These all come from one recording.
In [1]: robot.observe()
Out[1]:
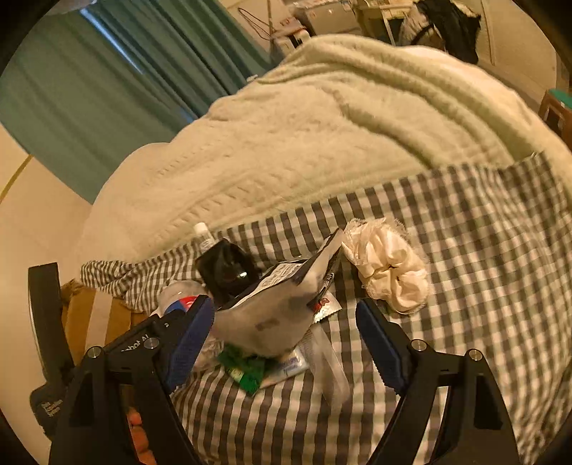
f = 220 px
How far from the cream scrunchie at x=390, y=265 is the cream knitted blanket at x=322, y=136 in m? About 0.209 m.
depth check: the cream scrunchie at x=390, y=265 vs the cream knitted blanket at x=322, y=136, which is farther The cream knitted blanket.
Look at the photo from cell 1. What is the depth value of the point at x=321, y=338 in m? About 0.187 m.
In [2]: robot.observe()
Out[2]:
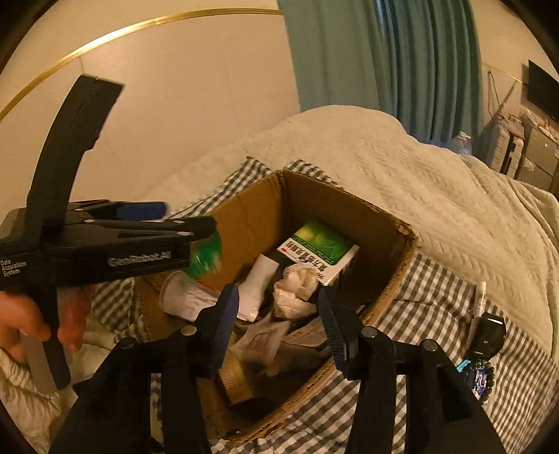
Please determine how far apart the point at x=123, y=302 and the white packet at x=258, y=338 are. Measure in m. About 0.260 m.
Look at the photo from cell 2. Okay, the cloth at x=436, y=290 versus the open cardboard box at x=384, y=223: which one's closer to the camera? The open cardboard box.
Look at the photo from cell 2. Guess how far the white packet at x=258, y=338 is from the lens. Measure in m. About 0.246 m.
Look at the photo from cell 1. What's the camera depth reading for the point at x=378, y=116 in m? About 0.236 m.
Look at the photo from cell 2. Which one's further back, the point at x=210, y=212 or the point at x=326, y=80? The point at x=326, y=80.
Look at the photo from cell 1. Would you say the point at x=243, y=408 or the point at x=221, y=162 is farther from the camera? The point at x=221, y=162.
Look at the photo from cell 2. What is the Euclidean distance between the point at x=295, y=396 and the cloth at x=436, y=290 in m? About 0.287 m.
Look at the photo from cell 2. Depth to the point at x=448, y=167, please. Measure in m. About 0.450 m.
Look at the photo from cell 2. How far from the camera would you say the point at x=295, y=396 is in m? About 0.125 m.
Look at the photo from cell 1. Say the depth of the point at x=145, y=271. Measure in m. About 0.349 m.
